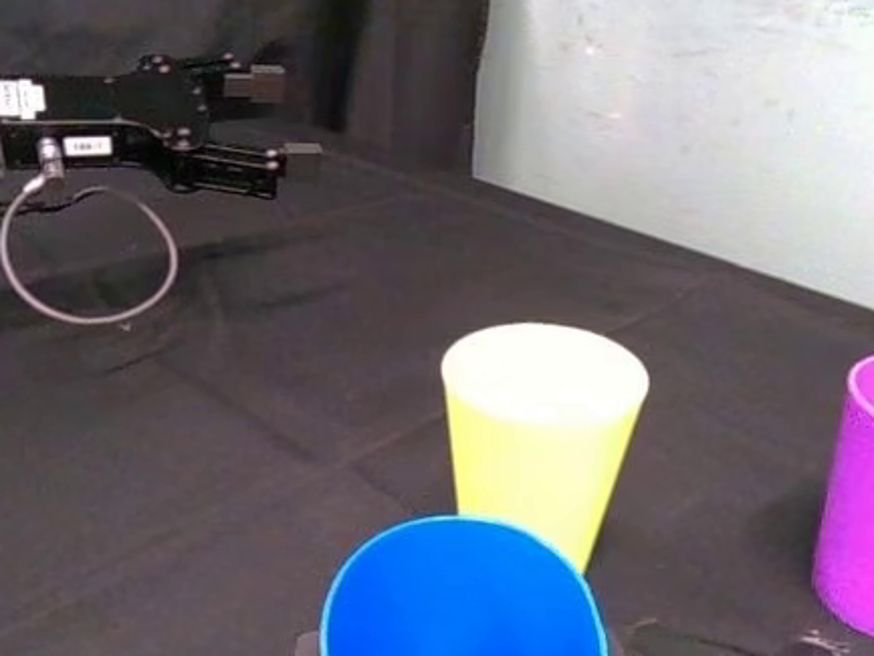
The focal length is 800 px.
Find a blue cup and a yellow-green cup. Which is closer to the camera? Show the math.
Blue cup: pixel (463, 628), depth ~ 18.4 cm
Yellow-green cup: pixel (543, 396), depth ~ 27.9 cm
Compare the depths: 18.4 < 27.9
Closer: blue cup
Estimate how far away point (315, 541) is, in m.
0.303
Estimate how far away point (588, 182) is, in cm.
93.4
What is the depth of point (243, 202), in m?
0.640
